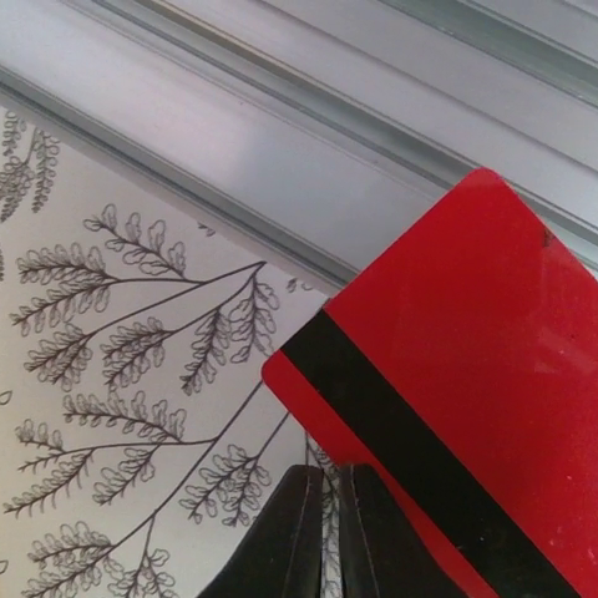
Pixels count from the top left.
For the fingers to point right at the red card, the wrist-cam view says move up.
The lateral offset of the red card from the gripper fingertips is 2.2 centimeters right.
